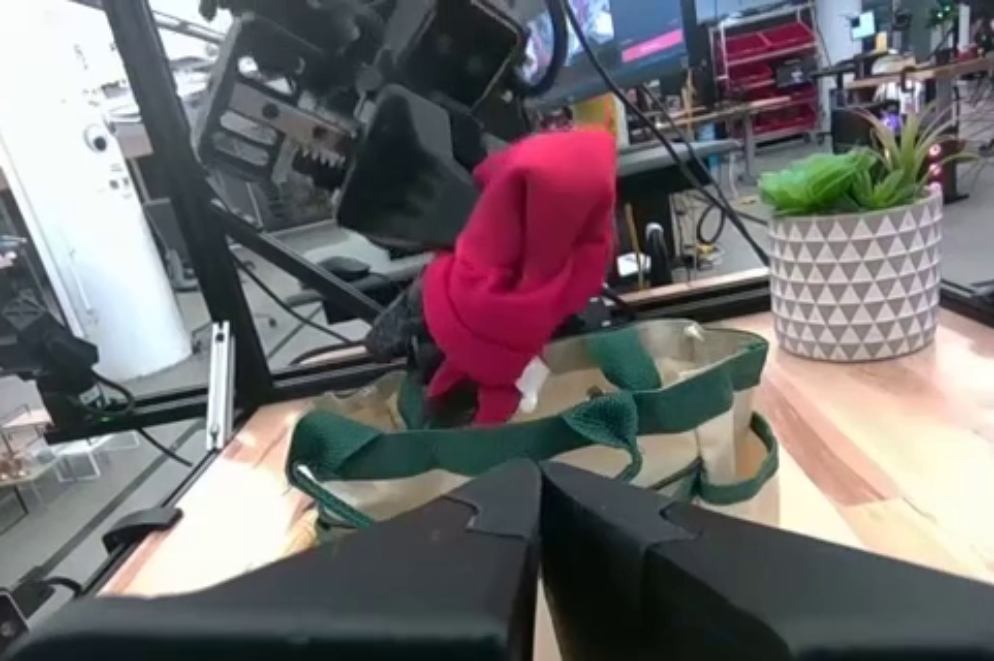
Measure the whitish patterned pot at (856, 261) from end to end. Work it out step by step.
Physical size ≈ 12.1 cm
Edges: (855, 216), (859, 360)
Size in the image = √((859 - 855)² + (360 - 216)²) = 144 px
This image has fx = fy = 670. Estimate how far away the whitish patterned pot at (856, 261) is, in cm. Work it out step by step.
Distance from the camera = focal length · physical size / size in the image = 670 · 12.1 / 144 = 56.3 cm
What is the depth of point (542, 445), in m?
0.235
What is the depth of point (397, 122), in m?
0.258
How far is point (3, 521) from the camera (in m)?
2.955
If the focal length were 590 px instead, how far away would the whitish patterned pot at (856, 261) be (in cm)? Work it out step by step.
Distance from the camera = focal length · physical size / size in the image = 590 · 12.1 / 144 = 49.6 cm
